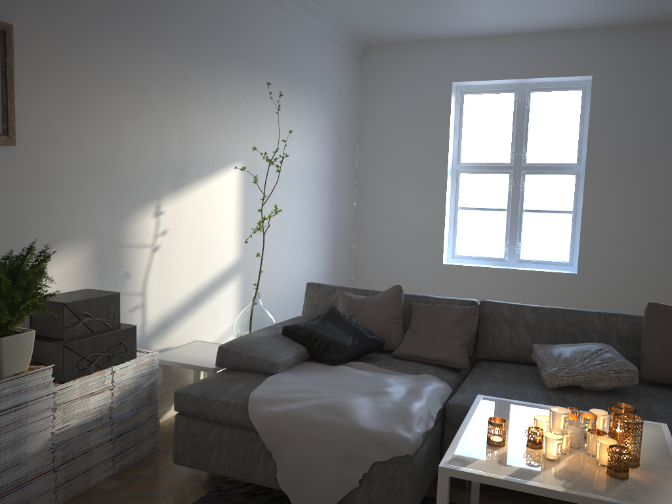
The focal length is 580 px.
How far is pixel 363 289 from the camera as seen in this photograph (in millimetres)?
3558

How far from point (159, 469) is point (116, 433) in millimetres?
263

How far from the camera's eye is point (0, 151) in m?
2.30

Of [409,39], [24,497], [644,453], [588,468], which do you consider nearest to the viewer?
[588,468]

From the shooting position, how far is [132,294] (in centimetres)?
303

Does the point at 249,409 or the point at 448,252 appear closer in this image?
the point at 249,409

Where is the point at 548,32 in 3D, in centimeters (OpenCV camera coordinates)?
(186, -200, 509)

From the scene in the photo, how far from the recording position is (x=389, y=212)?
5783 mm

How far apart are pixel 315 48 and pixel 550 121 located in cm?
227

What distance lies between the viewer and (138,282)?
3.07m

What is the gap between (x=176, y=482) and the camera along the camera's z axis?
258 centimetres

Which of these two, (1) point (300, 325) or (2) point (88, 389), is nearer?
(2) point (88, 389)

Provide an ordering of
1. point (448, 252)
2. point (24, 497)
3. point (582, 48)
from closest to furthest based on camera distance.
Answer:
point (24, 497) < point (582, 48) < point (448, 252)

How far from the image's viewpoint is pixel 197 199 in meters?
3.49

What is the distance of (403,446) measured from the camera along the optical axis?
2.12m

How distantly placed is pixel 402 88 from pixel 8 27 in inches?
155

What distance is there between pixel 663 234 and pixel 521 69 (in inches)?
73.8

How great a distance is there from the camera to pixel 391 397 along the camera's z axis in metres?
2.48

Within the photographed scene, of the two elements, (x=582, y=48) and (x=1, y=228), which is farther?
(x=582, y=48)

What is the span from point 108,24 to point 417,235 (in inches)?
141

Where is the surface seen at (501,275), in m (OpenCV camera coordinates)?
(1.54, 0.14, 5.42)

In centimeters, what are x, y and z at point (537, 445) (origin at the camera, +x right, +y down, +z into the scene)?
(64, 59, 185)

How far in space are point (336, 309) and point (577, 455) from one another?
1.67 meters
